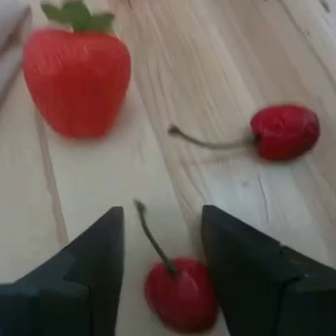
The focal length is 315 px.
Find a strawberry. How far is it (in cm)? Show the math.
Location: (76, 68)
Edge pixels: (28, 88), (126, 47)
Apparent size = √((126 - 28)² + (88 - 47)²) = 106 px
Real size ≈ 3.7 cm
Distance = focal length · real size / apparent size = 315 · 3.7 / 106 = 11.0 cm
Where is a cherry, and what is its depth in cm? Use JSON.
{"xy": [181, 293], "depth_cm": 9.6}
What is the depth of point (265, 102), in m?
0.126
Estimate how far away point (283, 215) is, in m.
0.111
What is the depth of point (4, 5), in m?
0.137
